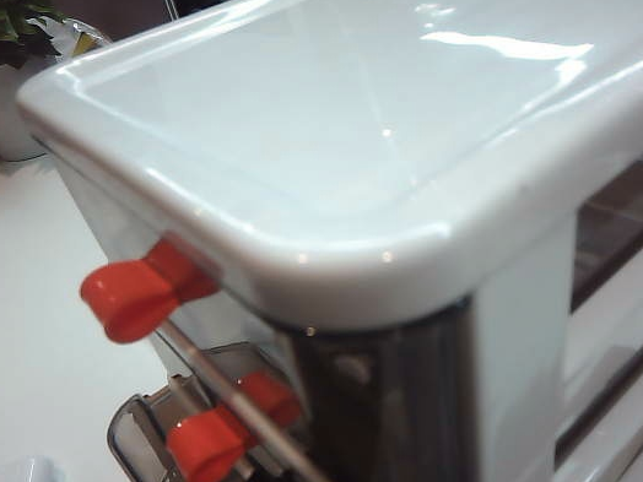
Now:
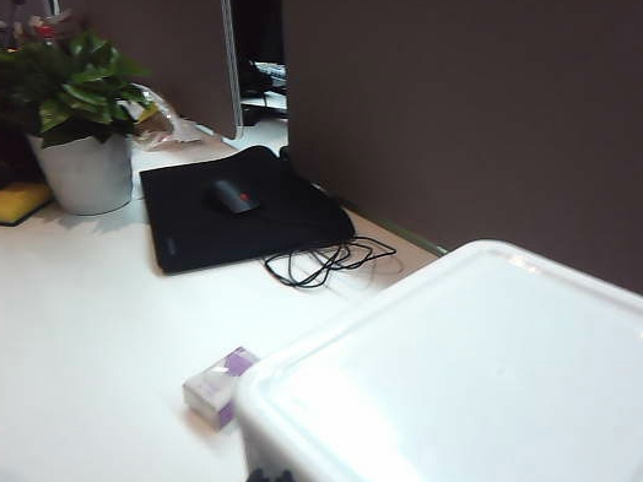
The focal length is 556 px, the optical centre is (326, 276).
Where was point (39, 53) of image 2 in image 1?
out of view
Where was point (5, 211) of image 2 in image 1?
out of view
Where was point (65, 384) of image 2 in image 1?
[10, 326]
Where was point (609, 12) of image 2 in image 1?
out of view
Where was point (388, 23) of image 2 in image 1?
out of view
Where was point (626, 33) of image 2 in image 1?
out of view
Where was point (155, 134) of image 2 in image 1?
hidden
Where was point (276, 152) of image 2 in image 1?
hidden
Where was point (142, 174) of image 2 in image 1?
hidden
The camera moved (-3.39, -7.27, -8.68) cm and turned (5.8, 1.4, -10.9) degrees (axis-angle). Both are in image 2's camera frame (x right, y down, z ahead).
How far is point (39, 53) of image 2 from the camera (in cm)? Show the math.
In image 1: out of view, so can't triangulate
Estimated depth ≈ 77.6 cm
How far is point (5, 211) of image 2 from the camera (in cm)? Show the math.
In image 1: out of view, so can't triangulate
Estimated depth ≈ 90.4 cm
